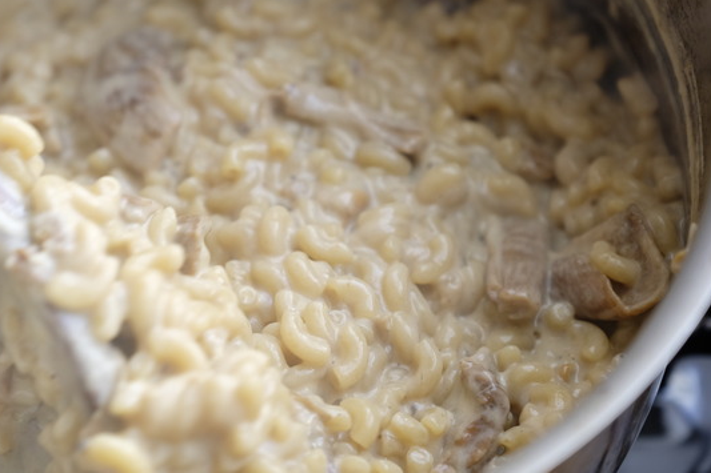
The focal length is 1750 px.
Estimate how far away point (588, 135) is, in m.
0.505
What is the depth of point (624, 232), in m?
0.473
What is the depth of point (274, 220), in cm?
47.5
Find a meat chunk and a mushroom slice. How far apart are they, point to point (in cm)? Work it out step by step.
Meat chunk: pixel (135, 97), depth ≈ 51.0 cm
Mushroom slice: pixel (350, 116), depth ≈ 51.0 cm
Offset in the image plane ≈ 6.3 cm
Depth offset = 51.0 - 51.0 = 0.0 cm
Straight-line distance = sqrt(offset in the image plane^2 + depth offset^2) = sqrt(6.3^2 + 0.0^2) = 6.3 cm
